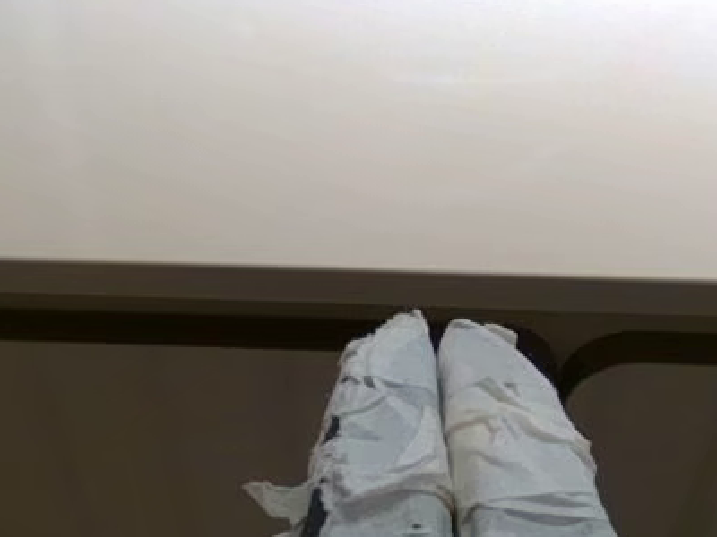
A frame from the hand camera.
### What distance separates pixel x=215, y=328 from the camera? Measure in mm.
Approximately 409 millimetres.

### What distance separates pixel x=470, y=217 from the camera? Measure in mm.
Approximately 411 millimetres.

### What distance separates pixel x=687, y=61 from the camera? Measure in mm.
Approximately 482 millimetres.

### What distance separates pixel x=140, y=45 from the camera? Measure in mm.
Approximately 492 millimetres.

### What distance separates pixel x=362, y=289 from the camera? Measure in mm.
Approximately 393 millimetres.

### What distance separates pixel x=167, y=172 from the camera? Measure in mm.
Approximately 429 millimetres.

